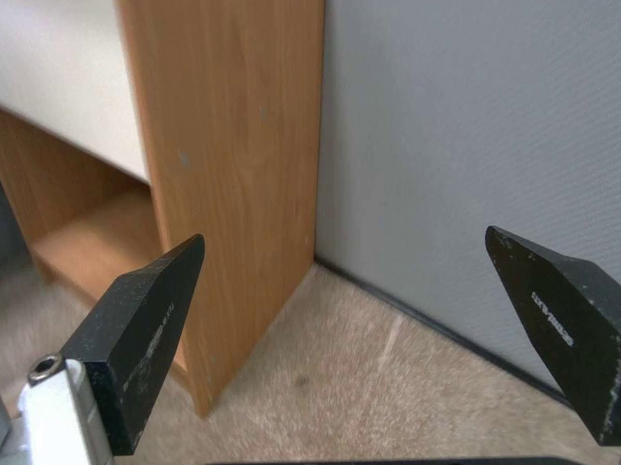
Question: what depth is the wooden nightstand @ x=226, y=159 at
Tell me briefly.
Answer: The depth of the wooden nightstand @ x=226, y=159 is 37 centimeters.

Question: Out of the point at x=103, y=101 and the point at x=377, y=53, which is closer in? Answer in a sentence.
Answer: Of the two, the point at x=103, y=101 and the point at x=377, y=53, the one nearest the camera is the point at x=103, y=101.

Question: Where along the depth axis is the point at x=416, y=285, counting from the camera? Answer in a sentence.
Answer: In this image, the depth of the point at x=416, y=285 is roughly 57 centimeters.

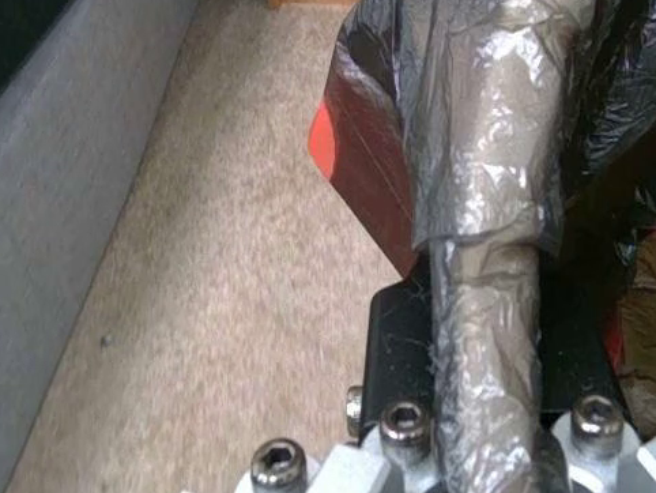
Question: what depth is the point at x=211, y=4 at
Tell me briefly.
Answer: The depth of the point at x=211, y=4 is 91 centimeters.

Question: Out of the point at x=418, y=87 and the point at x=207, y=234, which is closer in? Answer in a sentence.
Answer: Of the two, the point at x=418, y=87 and the point at x=207, y=234, the one nearest the camera is the point at x=418, y=87.

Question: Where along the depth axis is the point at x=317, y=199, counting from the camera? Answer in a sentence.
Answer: In this image, the depth of the point at x=317, y=199 is roughly 70 centimeters.

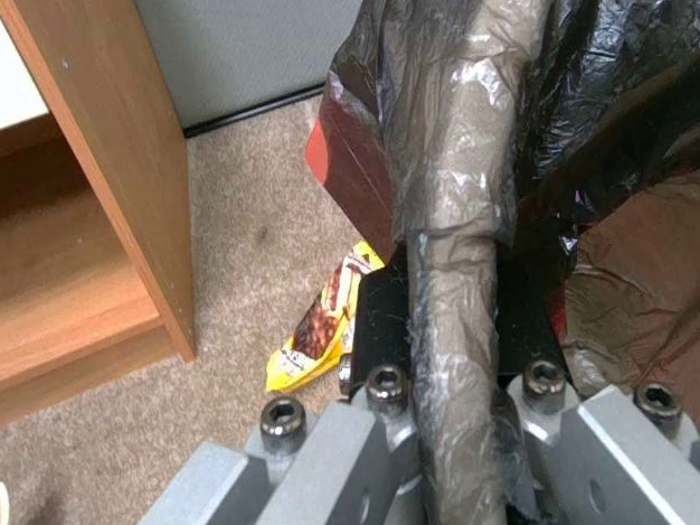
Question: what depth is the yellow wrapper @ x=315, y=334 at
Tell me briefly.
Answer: The depth of the yellow wrapper @ x=315, y=334 is 58 centimeters.

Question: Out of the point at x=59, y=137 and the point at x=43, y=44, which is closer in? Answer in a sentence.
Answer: Of the two, the point at x=59, y=137 and the point at x=43, y=44, the one nearest the camera is the point at x=43, y=44.

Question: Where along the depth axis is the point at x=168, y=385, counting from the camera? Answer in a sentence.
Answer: In this image, the depth of the point at x=168, y=385 is roughly 62 centimeters.

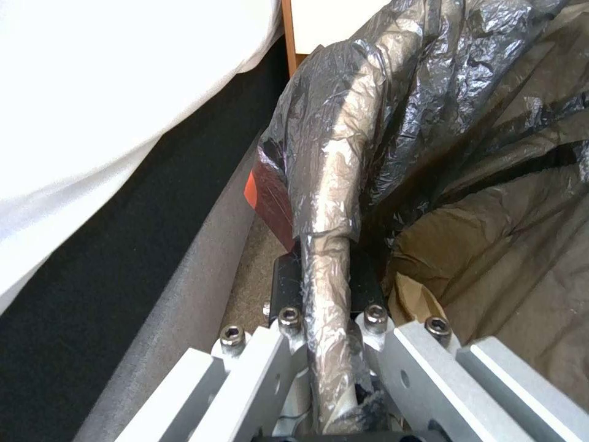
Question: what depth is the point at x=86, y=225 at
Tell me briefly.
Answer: The depth of the point at x=86, y=225 is 23 centimeters.

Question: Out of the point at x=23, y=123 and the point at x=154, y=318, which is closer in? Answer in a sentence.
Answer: Of the two, the point at x=23, y=123 and the point at x=154, y=318, the one nearest the camera is the point at x=23, y=123.

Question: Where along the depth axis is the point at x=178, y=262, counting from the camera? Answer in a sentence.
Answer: In this image, the depth of the point at x=178, y=262 is roughly 36 centimeters.

